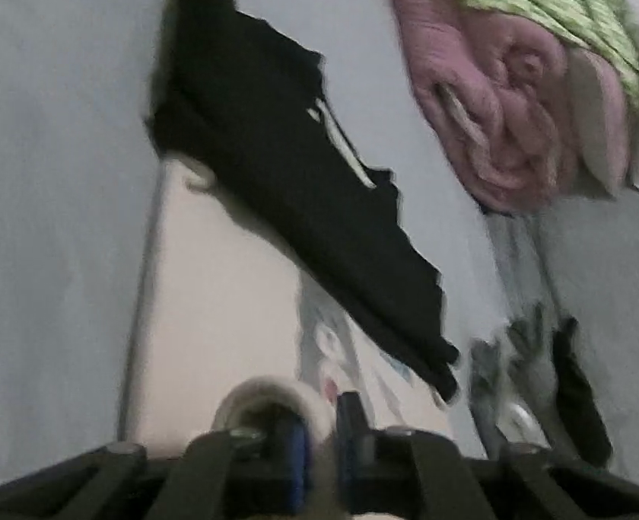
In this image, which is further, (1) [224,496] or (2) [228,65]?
(2) [228,65]

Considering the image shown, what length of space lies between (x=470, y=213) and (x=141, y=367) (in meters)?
1.017

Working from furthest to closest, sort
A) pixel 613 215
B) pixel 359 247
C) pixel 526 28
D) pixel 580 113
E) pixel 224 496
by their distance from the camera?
1. pixel 613 215
2. pixel 580 113
3. pixel 526 28
4. pixel 359 247
5. pixel 224 496

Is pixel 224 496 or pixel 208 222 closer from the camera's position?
pixel 224 496

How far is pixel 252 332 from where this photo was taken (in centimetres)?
24.2

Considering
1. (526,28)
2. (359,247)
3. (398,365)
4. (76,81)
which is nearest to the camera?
(76,81)

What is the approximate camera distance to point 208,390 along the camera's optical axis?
0.659ft

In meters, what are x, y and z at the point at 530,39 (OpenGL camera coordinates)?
(0.398, 0.419, -0.966)

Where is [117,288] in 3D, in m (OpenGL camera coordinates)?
(-0.065, -0.009, -0.175)

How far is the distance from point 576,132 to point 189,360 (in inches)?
45.53

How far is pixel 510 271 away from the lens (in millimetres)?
1225

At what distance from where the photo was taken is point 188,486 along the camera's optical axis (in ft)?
0.266

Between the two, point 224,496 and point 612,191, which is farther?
point 612,191

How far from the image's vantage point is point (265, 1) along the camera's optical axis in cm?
40.8

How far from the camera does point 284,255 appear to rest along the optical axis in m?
0.292

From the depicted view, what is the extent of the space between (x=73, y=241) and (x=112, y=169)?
0.038 metres

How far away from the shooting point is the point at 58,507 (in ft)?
0.249

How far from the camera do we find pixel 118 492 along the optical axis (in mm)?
80

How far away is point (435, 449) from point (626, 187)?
140.6 cm

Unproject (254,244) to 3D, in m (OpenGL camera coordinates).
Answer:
(-0.031, 0.007, -0.268)

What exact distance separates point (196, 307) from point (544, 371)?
52.4 centimetres

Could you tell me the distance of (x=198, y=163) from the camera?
0.767 feet

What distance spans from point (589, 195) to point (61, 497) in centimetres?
139.6
